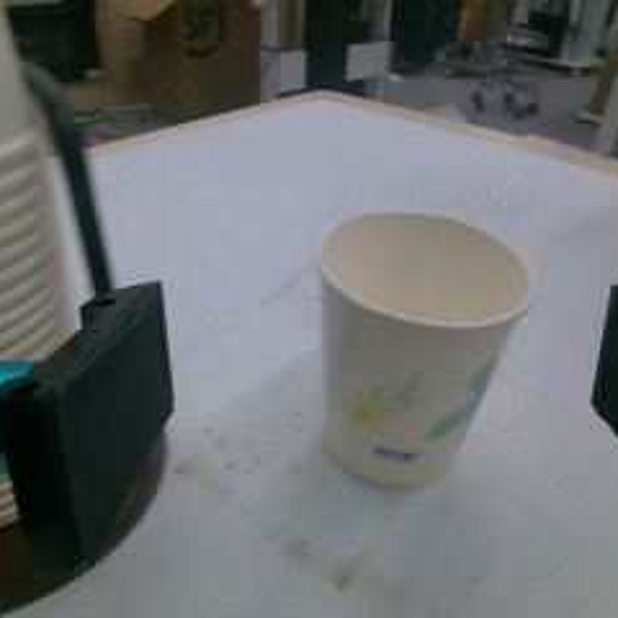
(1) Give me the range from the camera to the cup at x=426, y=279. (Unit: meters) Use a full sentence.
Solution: In this image, the depth of the cup at x=426, y=279 is roughly 0.214 meters.
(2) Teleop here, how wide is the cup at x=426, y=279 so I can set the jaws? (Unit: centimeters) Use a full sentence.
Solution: The real-world width of the cup at x=426, y=279 is close to 5.6 centimeters.
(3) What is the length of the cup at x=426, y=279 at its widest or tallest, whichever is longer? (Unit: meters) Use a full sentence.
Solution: A ruler laid along the cup at x=426, y=279 would read about 0.100 meters.
